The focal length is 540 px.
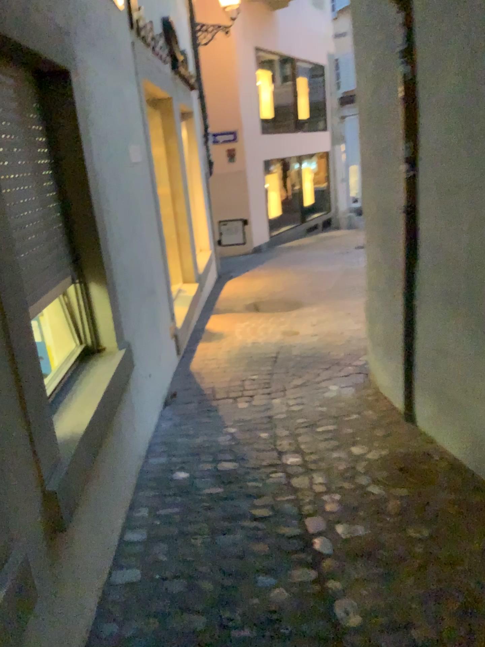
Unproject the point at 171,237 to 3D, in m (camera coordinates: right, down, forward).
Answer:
(-0.63, -0.71, 4.86)

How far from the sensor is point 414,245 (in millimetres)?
2582

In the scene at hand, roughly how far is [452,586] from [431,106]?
5.90ft

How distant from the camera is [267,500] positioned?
2.34 metres

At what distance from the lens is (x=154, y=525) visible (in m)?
2.19

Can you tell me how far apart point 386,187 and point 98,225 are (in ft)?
4.91

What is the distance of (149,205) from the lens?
12.2 ft

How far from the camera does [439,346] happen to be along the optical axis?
247 cm

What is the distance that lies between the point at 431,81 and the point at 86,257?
160cm

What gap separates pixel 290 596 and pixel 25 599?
908 millimetres

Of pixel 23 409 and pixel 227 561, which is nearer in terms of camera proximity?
pixel 23 409

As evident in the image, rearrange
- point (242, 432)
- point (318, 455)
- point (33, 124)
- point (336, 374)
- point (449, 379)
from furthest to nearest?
1. point (336, 374)
2. point (242, 432)
3. point (318, 455)
4. point (449, 379)
5. point (33, 124)

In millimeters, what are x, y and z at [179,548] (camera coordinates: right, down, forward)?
(-235, 878, 2039)

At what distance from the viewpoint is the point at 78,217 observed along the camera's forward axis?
224cm

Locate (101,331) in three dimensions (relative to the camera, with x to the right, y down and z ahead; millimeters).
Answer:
(-615, 64, 2361)

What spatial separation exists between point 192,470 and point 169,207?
283 cm

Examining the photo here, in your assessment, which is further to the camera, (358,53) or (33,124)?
(358,53)

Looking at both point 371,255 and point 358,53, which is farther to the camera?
point 371,255

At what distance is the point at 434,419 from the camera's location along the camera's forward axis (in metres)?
2.60

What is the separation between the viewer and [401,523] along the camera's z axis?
6.78 ft

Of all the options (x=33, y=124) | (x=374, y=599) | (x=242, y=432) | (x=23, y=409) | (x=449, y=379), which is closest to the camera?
(x=23, y=409)

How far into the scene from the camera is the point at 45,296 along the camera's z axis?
1784 millimetres

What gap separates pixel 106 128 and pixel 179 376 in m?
1.97
